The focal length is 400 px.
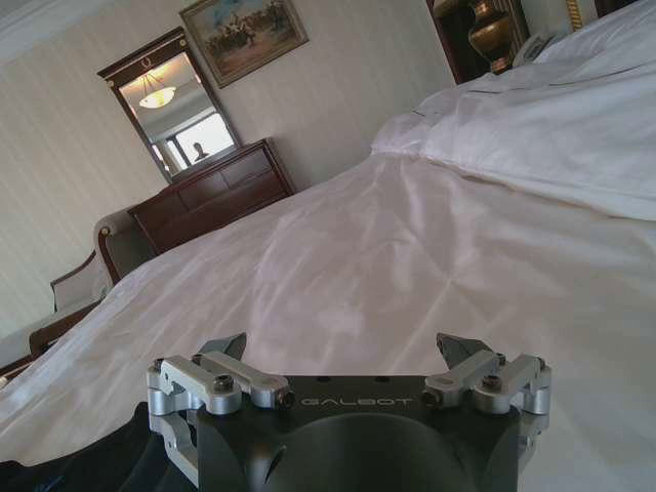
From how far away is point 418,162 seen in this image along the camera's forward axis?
0.868 meters

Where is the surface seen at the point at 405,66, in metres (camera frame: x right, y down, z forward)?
(0.654, -1.467, 3.197)

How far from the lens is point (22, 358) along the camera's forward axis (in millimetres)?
2923

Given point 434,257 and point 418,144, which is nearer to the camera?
point 434,257

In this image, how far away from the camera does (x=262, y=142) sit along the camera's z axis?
2.879 m

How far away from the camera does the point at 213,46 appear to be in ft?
10.180

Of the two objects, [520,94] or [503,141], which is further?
[520,94]

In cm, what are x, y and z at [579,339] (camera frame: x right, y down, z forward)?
(15.3, 5.4, 23.8)

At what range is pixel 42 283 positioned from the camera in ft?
11.783

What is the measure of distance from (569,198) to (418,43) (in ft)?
10.549

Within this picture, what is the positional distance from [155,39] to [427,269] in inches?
134.23

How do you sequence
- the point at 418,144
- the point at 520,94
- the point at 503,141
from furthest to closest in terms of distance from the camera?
the point at 418,144, the point at 520,94, the point at 503,141

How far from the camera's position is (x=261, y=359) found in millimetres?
437

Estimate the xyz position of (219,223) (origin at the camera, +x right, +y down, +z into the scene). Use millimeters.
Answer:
(-785, -192, 3041)

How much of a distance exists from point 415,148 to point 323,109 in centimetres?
242.9

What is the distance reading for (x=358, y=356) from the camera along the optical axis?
345 millimetres

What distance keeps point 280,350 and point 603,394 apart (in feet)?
0.988

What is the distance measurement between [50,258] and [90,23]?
6.514 feet

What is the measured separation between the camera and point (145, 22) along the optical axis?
9.981 feet

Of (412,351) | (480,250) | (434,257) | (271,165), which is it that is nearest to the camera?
(412,351)

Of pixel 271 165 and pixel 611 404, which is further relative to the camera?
pixel 271 165

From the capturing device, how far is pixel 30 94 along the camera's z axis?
3.156m

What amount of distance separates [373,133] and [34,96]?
2.729m
